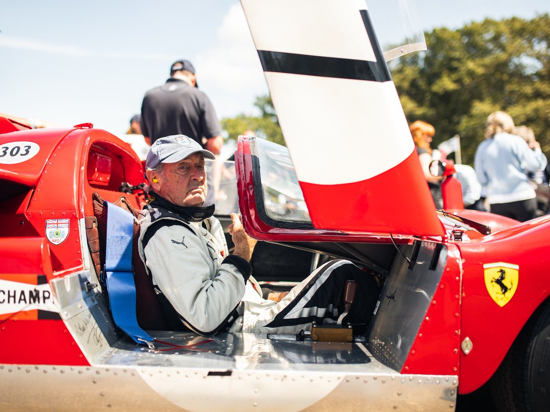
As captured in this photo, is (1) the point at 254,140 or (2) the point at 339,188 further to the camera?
(1) the point at 254,140

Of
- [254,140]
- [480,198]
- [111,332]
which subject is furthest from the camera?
[480,198]

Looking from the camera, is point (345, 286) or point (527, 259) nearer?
point (527, 259)

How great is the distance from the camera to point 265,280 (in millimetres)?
3685

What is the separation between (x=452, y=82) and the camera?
36.8 meters

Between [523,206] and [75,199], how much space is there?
4828 millimetres

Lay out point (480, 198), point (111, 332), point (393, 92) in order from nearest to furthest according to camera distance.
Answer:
1. point (393, 92)
2. point (111, 332)
3. point (480, 198)

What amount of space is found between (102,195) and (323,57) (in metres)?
1.59

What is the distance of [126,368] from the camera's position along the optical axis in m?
1.83

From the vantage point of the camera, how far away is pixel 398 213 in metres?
1.84

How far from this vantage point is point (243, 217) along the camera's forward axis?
2321mm

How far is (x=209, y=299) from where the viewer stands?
2.14m

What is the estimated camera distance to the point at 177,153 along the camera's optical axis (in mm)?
2411

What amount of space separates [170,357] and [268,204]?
841 millimetres

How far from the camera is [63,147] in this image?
2271mm

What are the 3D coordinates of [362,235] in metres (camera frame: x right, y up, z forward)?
(0.40, -0.13, 2.14)

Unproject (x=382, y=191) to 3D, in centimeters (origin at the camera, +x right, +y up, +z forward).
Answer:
(41, 5, 183)

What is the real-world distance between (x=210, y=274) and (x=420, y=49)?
4.73ft

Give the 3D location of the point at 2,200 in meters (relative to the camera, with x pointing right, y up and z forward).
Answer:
(-1.29, 0.03, 2.19)

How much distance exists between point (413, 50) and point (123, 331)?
1832mm

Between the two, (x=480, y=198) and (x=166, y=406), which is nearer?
(x=166, y=406)

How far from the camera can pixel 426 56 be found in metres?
39.5

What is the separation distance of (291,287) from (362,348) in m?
1.31
